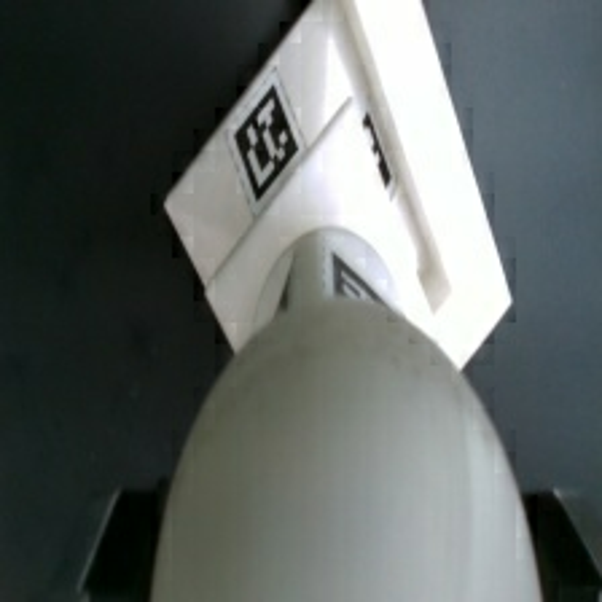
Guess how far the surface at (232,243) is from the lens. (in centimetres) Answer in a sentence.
The range from the camera to the surface at (232,243) is 17.1 centimetres.
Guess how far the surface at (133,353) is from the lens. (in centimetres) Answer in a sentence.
The range from the camera to the surface at (133,353) is 19.7 centimetres.
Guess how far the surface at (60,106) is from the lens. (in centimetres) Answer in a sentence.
The range from the camera to the surface at (60,106) is 17.3 centimetres.
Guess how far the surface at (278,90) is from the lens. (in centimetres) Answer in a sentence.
The range from the camera to the surface at (278,90) is 17.0 centimetres.
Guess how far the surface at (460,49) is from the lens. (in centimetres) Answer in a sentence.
The range from the camera to the surface at (460,49) is 19.1 centimetres.
